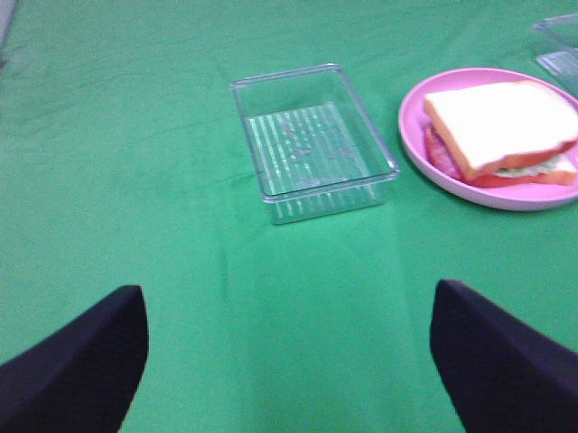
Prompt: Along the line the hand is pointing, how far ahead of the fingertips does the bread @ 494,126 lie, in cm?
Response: 34.2 cm more.

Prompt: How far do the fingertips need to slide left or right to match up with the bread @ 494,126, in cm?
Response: Maybe 21.3 cm to the right.

